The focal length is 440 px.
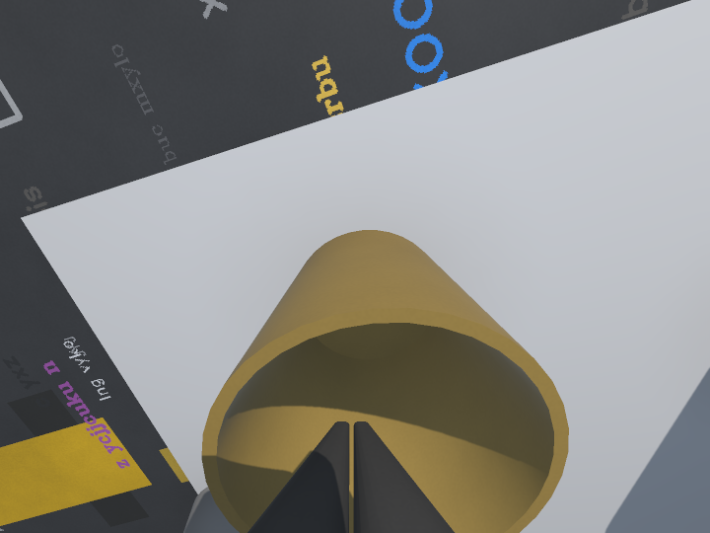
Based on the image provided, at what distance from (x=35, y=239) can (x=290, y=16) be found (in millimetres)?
112

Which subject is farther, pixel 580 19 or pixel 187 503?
pixel 187 503

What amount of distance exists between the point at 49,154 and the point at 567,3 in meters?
0.162

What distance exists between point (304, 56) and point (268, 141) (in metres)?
0.027

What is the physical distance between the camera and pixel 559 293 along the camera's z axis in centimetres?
16.2

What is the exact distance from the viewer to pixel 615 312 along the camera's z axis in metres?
0.166

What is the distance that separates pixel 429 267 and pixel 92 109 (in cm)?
11.2

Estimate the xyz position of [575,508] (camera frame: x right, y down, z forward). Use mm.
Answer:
(105, 115, 209)

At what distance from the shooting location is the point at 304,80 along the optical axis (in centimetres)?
13.2

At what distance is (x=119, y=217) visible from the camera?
0.483 ft

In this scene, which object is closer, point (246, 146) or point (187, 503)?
point (246, 146)

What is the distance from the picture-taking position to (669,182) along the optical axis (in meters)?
0.146

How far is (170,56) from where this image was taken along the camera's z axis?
0.421 ft

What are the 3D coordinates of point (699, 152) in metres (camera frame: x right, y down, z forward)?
(0.112, -0.037, 0.143)

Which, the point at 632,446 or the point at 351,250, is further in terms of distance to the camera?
the point at 632,446

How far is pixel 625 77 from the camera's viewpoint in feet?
0.437

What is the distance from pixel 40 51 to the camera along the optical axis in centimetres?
12.7

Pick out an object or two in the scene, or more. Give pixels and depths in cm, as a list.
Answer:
- cup (392,383): 15.6 cm
